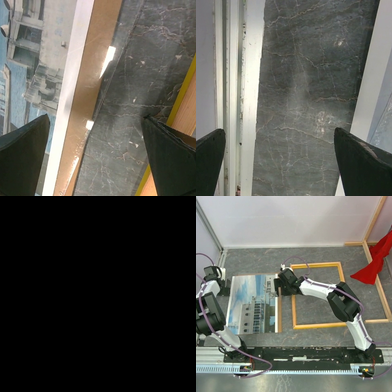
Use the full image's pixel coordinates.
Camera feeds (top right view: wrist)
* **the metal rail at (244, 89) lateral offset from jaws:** 0.038 m to the left
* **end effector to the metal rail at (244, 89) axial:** 0.075 m
